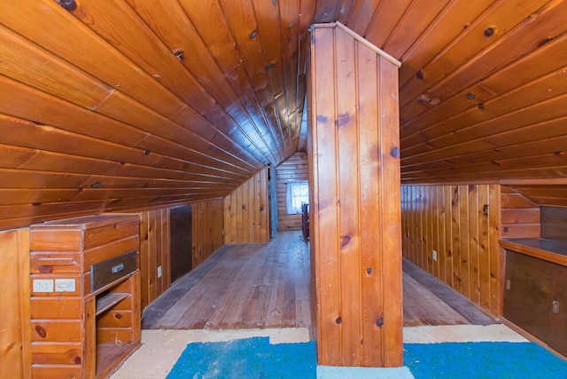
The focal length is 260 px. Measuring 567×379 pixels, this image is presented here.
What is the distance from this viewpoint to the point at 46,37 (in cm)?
65

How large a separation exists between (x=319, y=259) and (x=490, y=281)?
1731mm

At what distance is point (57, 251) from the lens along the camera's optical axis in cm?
135

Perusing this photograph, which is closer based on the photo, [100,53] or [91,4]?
[91,4]

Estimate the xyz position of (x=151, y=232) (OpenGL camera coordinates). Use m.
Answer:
(-1.26, -0.42, -2.54)

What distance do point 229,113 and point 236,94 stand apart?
0.66 feet

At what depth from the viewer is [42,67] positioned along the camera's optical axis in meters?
0.71

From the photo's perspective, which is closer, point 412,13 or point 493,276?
point 412,13

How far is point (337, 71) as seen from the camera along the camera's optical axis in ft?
4.59

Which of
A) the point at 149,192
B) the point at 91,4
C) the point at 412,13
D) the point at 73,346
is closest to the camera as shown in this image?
the point at 91,4

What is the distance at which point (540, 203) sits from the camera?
213 cm

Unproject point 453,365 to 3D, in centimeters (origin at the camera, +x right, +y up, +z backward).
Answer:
(99, -103, -155)

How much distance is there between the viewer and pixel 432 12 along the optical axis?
1.01 meters

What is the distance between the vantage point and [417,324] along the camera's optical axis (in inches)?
79.2

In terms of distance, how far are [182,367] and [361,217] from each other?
1.38 metres

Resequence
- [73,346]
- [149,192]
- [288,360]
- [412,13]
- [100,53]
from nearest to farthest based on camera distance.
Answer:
[100,53]
[412,13]
[73,346]
[288,360]
[149,192]

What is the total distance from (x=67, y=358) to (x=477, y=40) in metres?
2.34

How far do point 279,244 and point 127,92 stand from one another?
4437 millimetres

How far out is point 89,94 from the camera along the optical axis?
88 cm

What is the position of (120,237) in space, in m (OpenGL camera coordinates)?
(-0.99, -0.29, -1.60)

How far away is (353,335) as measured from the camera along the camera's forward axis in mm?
1416

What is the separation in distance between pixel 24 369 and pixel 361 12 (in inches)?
94.7
